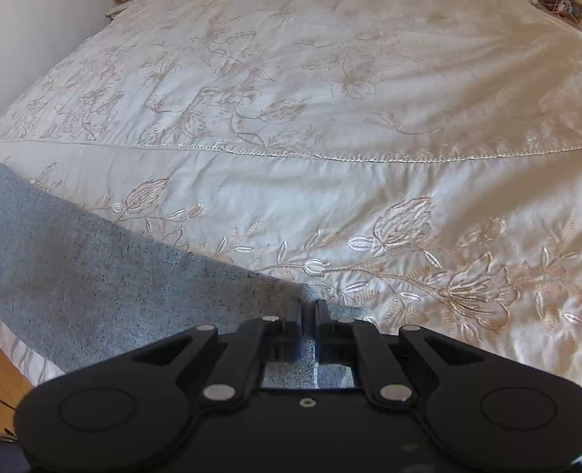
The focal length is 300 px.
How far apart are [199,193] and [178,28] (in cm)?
50.4

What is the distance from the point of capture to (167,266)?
9.19 inches

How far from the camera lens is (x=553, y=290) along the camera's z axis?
131mm

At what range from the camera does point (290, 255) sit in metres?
0.223

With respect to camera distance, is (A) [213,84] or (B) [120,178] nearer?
(B) [120,178]

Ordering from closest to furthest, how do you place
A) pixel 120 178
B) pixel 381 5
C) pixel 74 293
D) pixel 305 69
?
pixel 74 293
pixel 120 178
pixel 305 69
pixel 381 5

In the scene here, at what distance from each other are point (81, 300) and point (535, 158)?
41.3cm

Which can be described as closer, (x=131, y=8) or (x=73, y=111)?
(x=73, y=111)

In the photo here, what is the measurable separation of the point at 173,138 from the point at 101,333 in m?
0.215

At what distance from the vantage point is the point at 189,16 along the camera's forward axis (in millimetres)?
540

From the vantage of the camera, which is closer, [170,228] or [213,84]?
[170,228]

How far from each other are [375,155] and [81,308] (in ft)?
0.987

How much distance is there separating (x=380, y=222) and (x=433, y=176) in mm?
61

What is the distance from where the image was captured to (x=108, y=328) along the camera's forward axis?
0.213 metres

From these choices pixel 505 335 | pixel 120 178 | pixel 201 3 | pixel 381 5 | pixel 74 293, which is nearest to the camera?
pixel 505 335

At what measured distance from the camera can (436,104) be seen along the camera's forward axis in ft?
0.923

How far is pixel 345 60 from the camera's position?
1.167ft

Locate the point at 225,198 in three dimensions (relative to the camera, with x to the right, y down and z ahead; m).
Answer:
(-0.057, -0.033, 0.257)

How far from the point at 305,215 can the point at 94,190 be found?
246mm

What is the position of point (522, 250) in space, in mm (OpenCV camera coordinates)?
(151, 10, 156)

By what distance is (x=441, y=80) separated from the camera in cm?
30.2

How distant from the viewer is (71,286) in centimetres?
23.5

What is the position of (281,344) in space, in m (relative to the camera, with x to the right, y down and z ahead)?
(-0.004, 0.037, 0.098)
